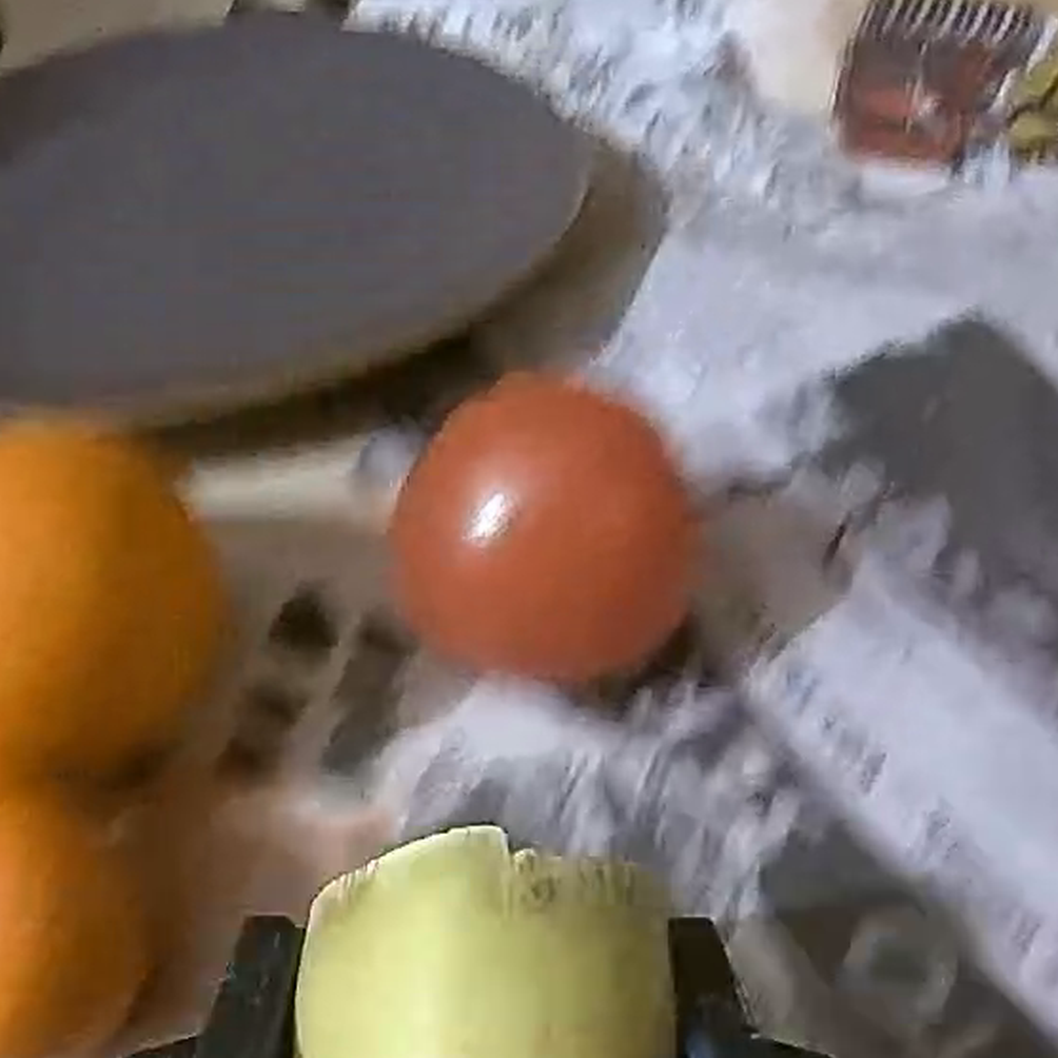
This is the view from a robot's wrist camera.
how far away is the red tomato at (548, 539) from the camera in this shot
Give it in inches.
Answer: 6.3 in
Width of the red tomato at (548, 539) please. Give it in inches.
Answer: 1.7 in
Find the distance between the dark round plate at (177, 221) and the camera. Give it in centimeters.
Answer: 26.6 cm
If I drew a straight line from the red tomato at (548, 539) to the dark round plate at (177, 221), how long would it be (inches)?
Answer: 6.4 in
